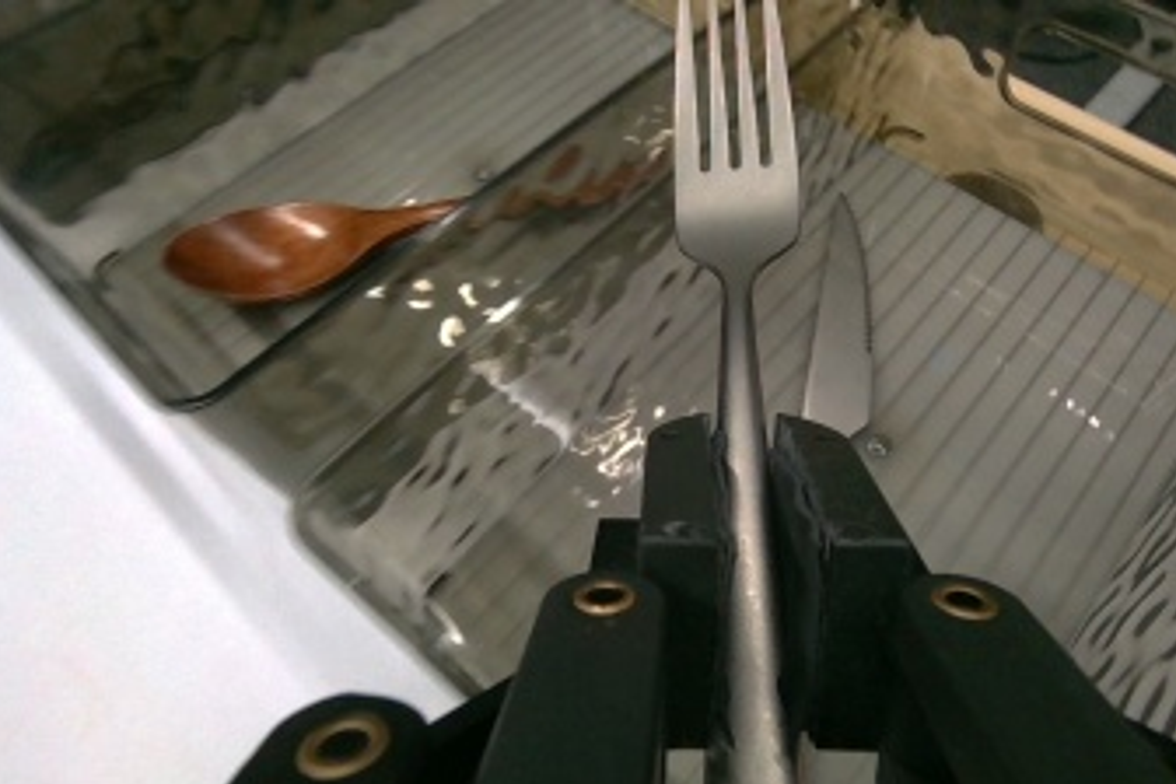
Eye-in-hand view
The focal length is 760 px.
Trimming the image upward from its lower edge, which of the knife near [838, 390] or the spoon near [260, 253] is the last to be trimmed off?
Answer:
The spoon
If you faced the camera, which of your ears, right or left, would be nearer to the spoon near [260, 253]?
Answer:
Right
If a robot mixed up left and right and fetched what it thought was the right one of the spoon near [260, 253] and the knife near [838, 390] in this image, which would it bring, the knife near [838, 390] or the spoon near [260, 253]?
Answer:
The spoon
Which wording, closer to or farther from, turns 'the fork near [740, 250] is ___ the lens than the spoon near [260, 253]' into a correct statement?
Answer:
Closer to
For someone facing the lens head-on, which arm, left or right, could reach the knife near [838, 390] without crossing their body?
Answer:
Left
